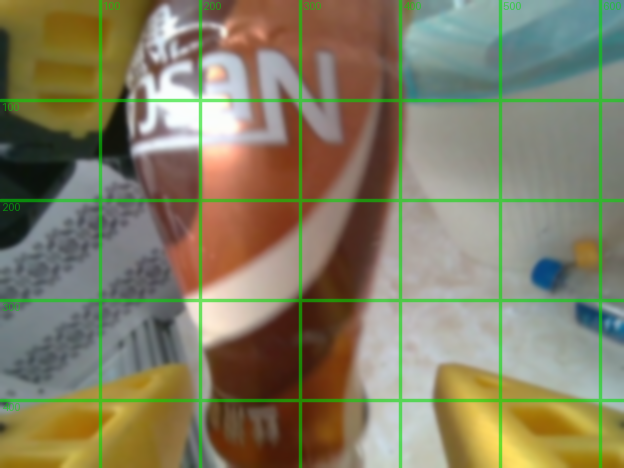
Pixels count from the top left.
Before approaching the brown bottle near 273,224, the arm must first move seven millimetres left and forty-eight millimetres up.
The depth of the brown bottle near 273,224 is sixty millimetres.
